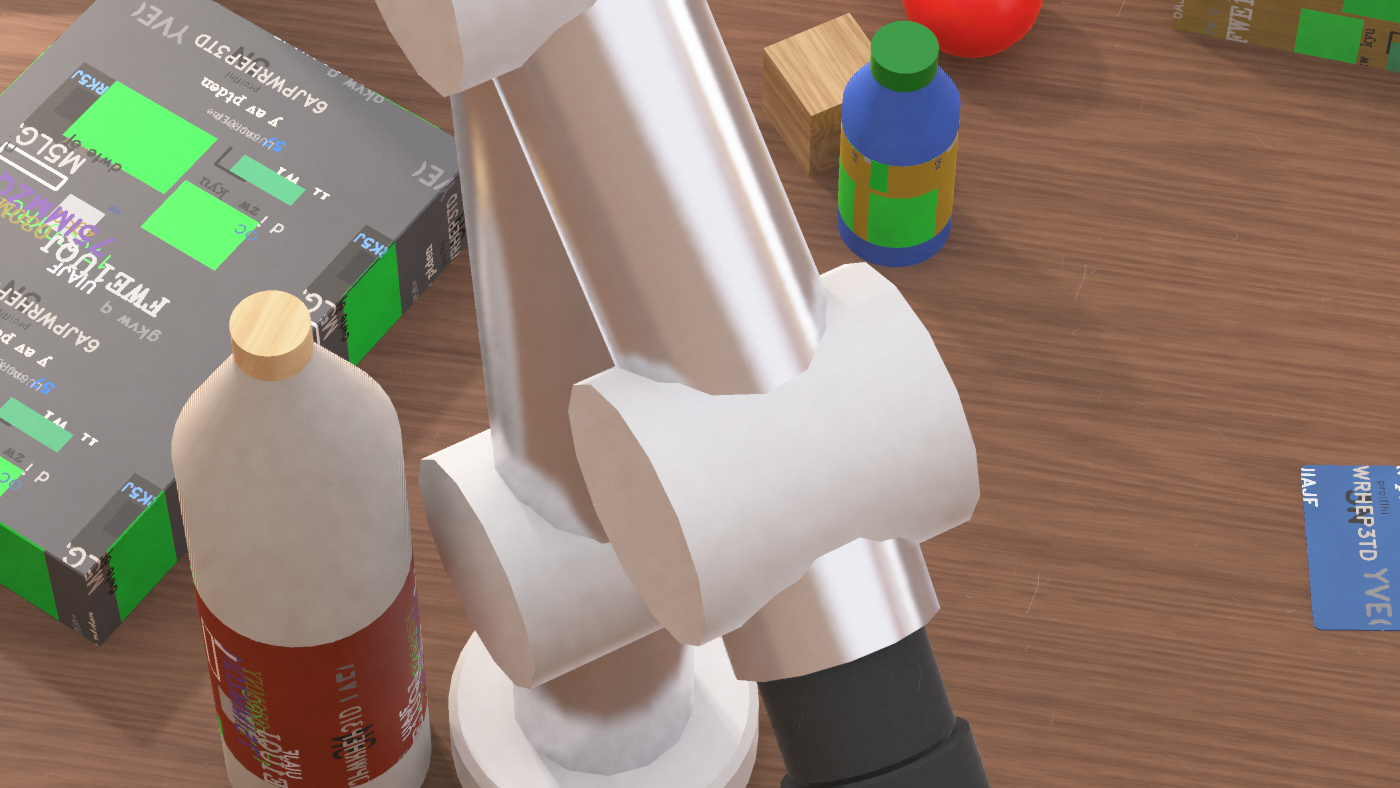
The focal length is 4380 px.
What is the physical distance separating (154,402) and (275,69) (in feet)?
0.625

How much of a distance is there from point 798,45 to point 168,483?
37.2 cm

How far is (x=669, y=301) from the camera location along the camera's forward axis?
57.69 inches

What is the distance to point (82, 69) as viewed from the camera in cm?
200.6

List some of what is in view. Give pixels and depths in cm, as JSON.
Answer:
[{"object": "bottle", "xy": [898, 150], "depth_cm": 194.2}]

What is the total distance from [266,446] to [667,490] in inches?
9.10

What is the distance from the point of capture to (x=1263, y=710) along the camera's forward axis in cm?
187.8

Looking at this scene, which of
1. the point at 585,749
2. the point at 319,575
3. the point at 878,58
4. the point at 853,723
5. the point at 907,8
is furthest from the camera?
the point at 907,8

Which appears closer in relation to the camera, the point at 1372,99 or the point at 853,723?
the point at 853,723

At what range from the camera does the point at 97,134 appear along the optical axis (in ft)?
6.511

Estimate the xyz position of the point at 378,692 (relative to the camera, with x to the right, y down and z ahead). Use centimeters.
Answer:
(-13.0, 12.0, 176.4)

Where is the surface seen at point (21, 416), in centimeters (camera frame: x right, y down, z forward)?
(-29.4, 1.0, 189.6)

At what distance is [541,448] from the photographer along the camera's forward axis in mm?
1638

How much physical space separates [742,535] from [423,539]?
48.1cm

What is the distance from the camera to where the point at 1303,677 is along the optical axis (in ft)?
6.194

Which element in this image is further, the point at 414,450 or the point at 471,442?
the point at 414,450

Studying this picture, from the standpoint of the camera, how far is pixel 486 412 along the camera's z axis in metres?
1.967

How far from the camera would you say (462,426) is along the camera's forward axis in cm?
196.3
